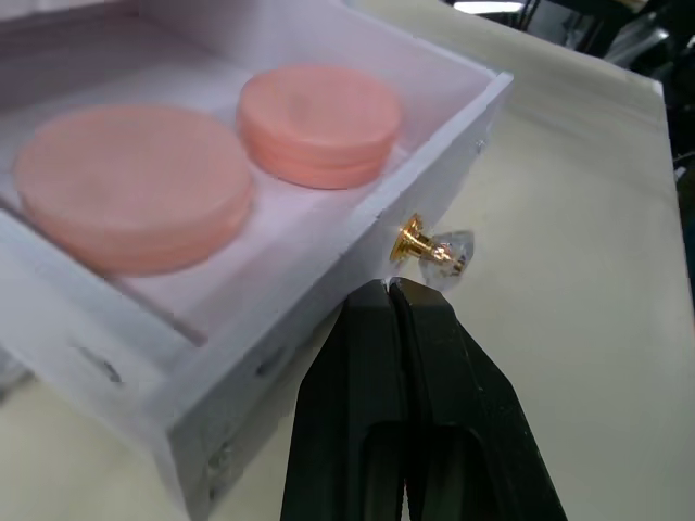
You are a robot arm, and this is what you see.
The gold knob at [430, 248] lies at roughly 96 mm from the camera.
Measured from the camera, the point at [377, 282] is 92 mm away.
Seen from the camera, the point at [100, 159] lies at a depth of 100 mm.
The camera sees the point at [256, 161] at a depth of 132 mm.
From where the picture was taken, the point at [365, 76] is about 144 mm away.
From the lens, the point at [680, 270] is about 276 mm away.
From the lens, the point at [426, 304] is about 76 mm away.
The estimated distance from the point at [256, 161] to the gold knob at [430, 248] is 65 mm.
